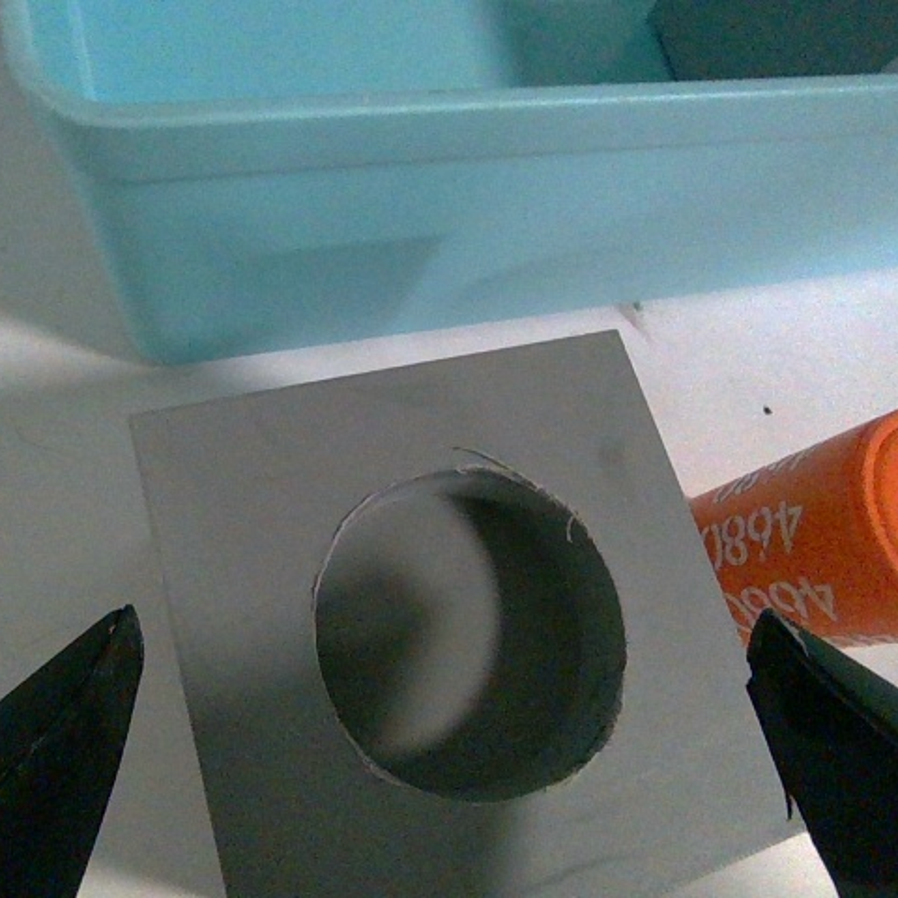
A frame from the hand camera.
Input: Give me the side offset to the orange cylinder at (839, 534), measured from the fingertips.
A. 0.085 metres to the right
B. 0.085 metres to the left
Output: A
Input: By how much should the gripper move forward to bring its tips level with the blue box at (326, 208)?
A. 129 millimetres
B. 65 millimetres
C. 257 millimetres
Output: B
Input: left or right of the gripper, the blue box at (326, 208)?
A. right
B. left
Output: B
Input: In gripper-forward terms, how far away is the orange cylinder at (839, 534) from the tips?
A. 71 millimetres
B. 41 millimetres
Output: B
